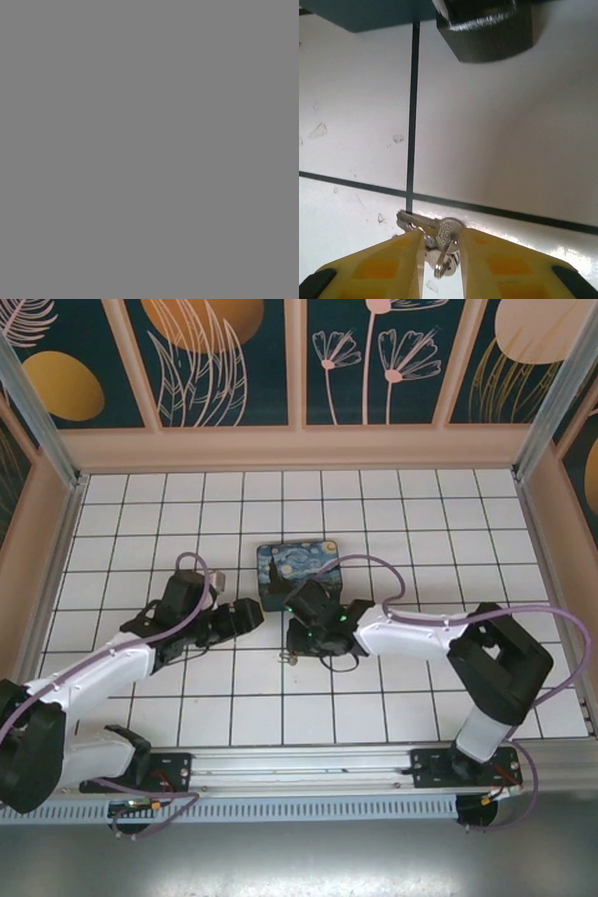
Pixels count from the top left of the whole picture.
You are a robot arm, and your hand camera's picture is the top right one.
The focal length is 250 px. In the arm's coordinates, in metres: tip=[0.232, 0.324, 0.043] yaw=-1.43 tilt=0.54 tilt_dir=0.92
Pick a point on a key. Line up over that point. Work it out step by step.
Key: at (439, 235)
Going straight down, the gripper lands at: (465, 215)
Offset right in the picture ≈ -0.014 m
Offset up in the picture ≈ -0.012 m
Picture right, in the arm's axes = (cos(yaw), sin(yaw)) = (cos(-1.43), sin(-1.43)) = (0.140, -0.990)
Picture up, in the arm's axes = (-sin(yaw), cos(yaw)) = (0.990, 0.140)
Move = offset right · picture right + offset up · picture up = -0.014 · (0.140, -0.990) + (-0.012) · (0.990, 0.140) = (-0.014, 0.012) m
New position = tip + move = (0.232, 0.324) + (-0.014, 0.012) = (0.218, 0.336) m
Length of the move = √((-0.014)² + 0.012²) = 0.018 m
Lined up to begin with (within 0.02 m)? 0.018 < 0.02, so yes
